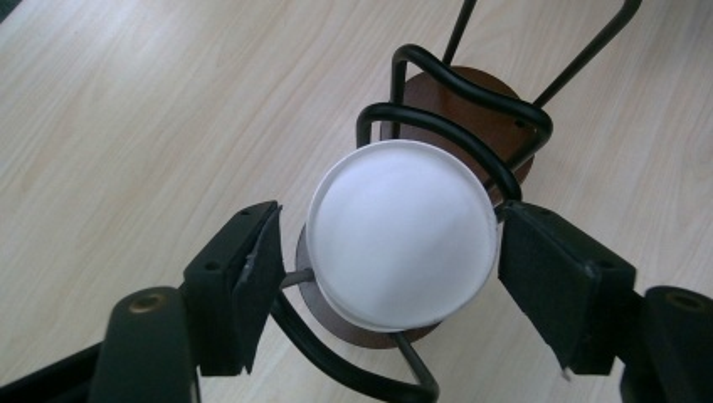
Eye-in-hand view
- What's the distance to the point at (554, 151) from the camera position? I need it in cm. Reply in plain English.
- The point at (554, 151) sits 26 centimeters from the camera.
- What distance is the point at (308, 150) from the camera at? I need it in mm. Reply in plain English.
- The distance between the lens and the point at (308, 150) is 263 millimeters.
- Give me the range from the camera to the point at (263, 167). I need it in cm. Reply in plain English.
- The range from the camera to the point at (263, 167) is 26 centimeters.
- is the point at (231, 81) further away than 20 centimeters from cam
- Yep.
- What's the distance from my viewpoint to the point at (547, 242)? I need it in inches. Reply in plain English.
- Relative to the camera, the point at (547, 242) sits at a depth of 3 inches.
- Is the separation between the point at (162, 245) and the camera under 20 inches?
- Yep.
